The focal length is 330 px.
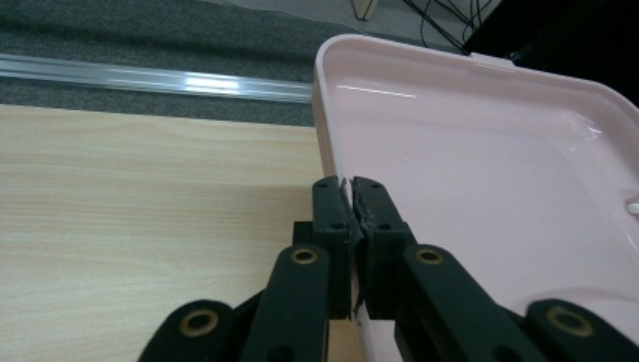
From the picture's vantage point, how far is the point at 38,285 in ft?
0.57

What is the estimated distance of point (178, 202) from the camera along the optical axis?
0.704 ft

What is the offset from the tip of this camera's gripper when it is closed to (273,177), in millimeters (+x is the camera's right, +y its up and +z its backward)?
(-44, 9, -132)

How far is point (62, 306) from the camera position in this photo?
0.17m

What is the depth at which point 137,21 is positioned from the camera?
109.5 cm

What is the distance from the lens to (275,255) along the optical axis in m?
0.22

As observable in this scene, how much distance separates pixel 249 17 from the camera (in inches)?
49.57

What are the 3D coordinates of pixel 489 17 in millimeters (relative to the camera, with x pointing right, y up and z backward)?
(609, 581, -1153)

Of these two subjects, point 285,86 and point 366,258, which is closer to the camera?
point 366,258

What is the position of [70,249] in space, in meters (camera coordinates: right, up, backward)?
(-0.142, -0.040, -0.185)

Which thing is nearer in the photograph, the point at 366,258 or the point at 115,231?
the point at 366,258

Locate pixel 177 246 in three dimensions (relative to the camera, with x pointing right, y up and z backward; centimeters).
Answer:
(-8.7, -4.1, -20.2)

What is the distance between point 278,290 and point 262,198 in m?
0.18

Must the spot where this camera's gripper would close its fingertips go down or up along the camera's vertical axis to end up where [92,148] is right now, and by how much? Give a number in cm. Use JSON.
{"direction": "up", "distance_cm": 2.8}

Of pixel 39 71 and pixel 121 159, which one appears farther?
pixel 39 71

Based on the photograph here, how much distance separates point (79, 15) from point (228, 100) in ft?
1.80

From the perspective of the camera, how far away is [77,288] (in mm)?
177

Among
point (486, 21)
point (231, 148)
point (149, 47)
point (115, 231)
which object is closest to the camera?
point (115, 231)

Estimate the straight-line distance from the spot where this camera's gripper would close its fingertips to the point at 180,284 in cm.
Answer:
13.4

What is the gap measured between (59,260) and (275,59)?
1.12 metres

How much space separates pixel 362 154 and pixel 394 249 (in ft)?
0.36

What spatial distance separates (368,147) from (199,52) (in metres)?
1.10

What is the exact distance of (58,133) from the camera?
0.21m

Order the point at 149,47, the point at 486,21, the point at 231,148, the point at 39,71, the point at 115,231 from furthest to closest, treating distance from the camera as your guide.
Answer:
1. the point at 486,21
2. the point at 149,47
3. the point at 39,71
4. the point at 231,148
5. the point at 115,231

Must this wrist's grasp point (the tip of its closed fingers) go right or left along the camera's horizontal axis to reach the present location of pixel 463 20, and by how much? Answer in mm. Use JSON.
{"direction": "right", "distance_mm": 709}

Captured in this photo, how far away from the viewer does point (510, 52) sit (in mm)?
1160

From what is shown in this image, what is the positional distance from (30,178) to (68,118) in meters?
0.05
